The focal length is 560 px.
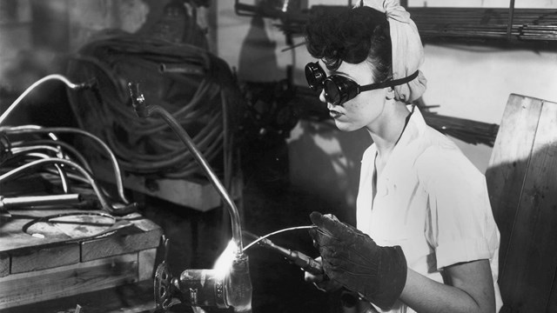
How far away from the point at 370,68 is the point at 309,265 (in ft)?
1.66

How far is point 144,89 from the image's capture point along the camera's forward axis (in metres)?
3.53

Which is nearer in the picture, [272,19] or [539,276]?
[539,276]

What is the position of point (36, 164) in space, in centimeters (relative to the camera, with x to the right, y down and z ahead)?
(-85, 3, 194)

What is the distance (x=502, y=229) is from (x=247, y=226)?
5.47 ft

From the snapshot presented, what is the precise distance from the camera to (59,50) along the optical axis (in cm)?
387

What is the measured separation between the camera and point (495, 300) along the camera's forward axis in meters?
1.36

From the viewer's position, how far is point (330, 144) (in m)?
3.27

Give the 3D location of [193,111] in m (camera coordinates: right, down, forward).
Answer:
(-0.51, -0.27, 3.35)

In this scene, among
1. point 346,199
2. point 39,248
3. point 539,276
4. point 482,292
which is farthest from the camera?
point 346,199

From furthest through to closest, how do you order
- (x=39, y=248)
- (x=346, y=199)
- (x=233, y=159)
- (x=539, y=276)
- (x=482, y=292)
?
(x=233, y=159)
(x=346, y=199)
(x=539, y=276)
(x=39, y=248)
(x=482, y=292)

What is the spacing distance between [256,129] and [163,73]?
672 millimetres

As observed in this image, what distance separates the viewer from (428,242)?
138cm

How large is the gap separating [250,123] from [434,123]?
1.39m

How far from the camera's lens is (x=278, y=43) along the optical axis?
3.65 meters

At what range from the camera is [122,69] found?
3705 millimetres

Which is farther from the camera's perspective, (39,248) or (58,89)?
(58,89)

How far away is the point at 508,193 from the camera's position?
1.98 meters

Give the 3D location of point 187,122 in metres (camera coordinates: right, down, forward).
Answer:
(-0.55, -0.21, 3.37)

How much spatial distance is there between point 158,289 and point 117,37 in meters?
2.83

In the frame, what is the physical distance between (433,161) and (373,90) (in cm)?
23

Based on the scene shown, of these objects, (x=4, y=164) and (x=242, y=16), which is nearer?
(x=4, y=164)

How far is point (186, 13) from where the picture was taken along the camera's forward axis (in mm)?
4238
